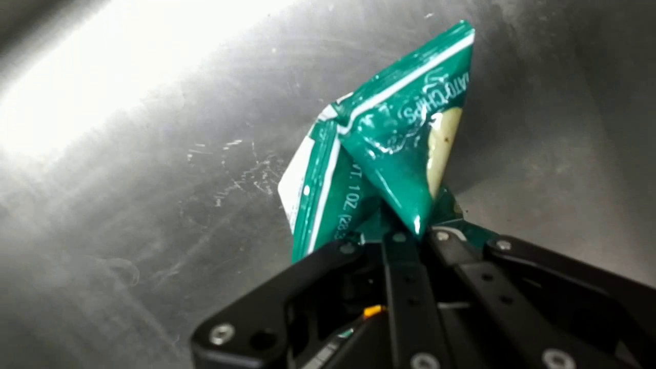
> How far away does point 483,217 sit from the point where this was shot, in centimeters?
I'd estimate 23.5 cm.
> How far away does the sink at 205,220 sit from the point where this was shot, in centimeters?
It's about 24.3 cm away.
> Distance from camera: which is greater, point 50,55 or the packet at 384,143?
It would be point 50,55.
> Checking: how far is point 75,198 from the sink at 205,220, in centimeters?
It's about 8.2 cm.
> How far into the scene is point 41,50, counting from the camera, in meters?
It's roughly 0.209 m from the lens.
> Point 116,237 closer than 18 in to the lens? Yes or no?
yes
